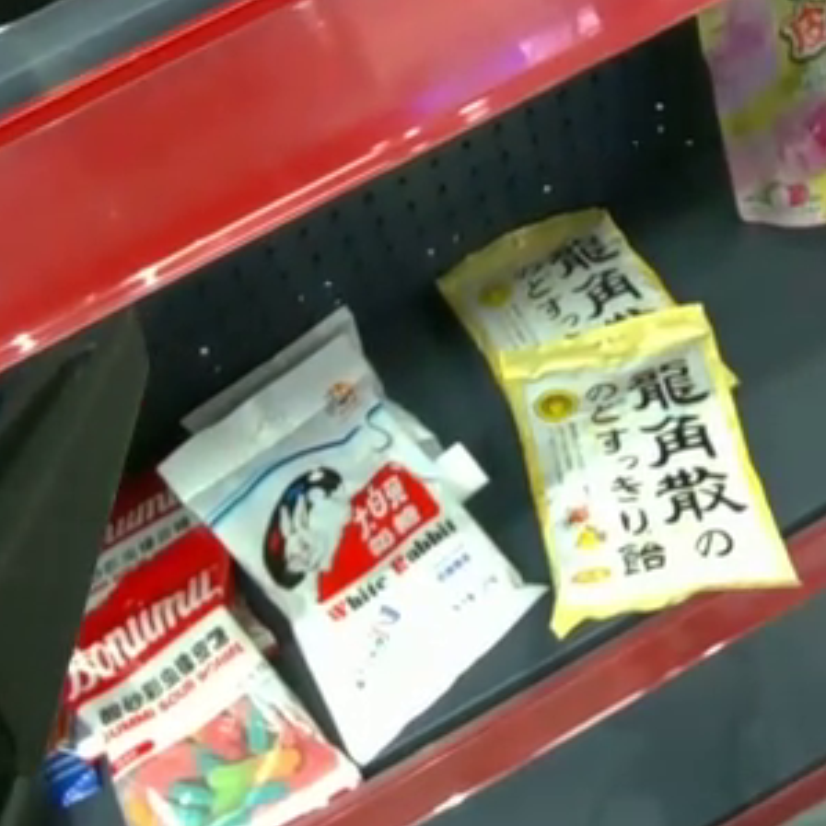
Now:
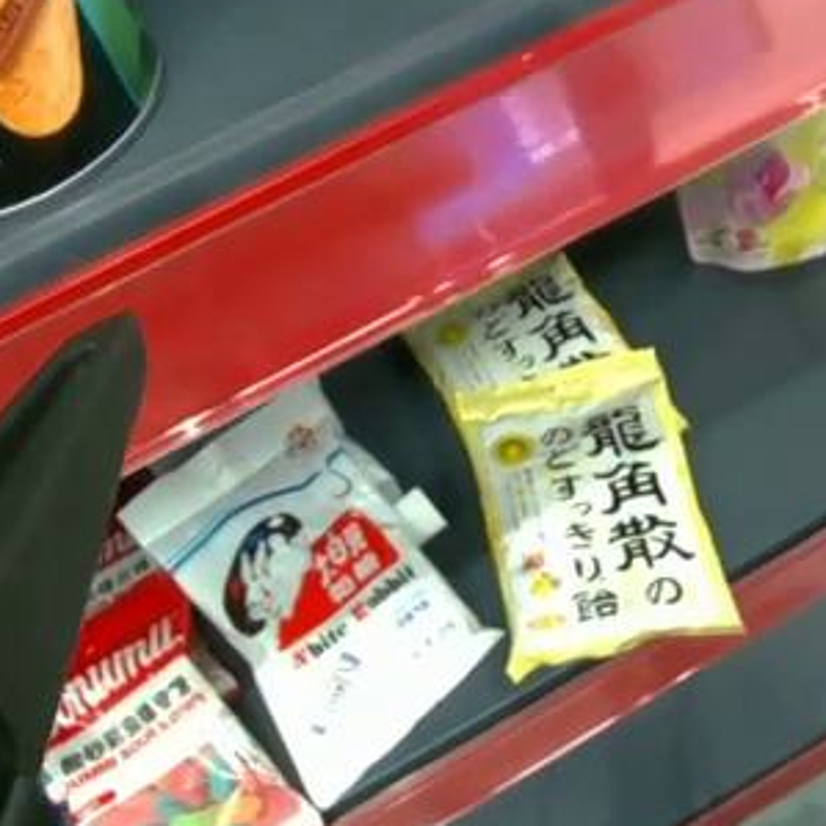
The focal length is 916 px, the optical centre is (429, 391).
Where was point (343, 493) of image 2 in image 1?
[384, 446]
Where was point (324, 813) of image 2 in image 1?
[363, 769]
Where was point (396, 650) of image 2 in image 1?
[437, 603]
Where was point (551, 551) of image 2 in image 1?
[596, 504]
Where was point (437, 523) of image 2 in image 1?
[479, 479]
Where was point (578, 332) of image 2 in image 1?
[623, 290]
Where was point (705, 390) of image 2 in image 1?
[756, 350]
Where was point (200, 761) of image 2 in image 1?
[237, 713]
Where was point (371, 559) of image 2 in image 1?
[411, 512]
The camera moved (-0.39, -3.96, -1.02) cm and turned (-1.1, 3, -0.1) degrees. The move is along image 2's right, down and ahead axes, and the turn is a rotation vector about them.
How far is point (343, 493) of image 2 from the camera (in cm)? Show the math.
Same point in image 1: (384, 446)
Lens distortion: small
Without the rotation = (384, 446) rotated by (1.1, -3, 0.1) degrees = (336, 428)
Disparity in y = 428 − 493 = -65 px
Pixels from centre = 428 − 391 = 37 px
Depth = (focal length × move down − pixels from centre × move ahead) / disparity = (916 × (-3.96) − 37 × (-1.02)) / (-65) = (-3627.36 − (-37.74)) / (-65) = -3589.62 / (-65) = 55.2 cm
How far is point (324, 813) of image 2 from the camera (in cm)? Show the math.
Same point in image 1: (363, 769)
Lens distortion: small
Without the rotation = (363, 769) rotated by (1.1, -3, 0.1) degrees = (315, 750)
Disparity in y = 750 − 813 = -63 px
Pixels from centre = 750 − 391 = 359 px
Depth = (focal length × move down − pixels from centre × move ahead) / disparity = (916 × (-3.96) − 359 × (-1.02)) / (-63) = (-3627.36 − (-366.18)) / (-63) = -3261.18 / (-63) = 51.8 cm
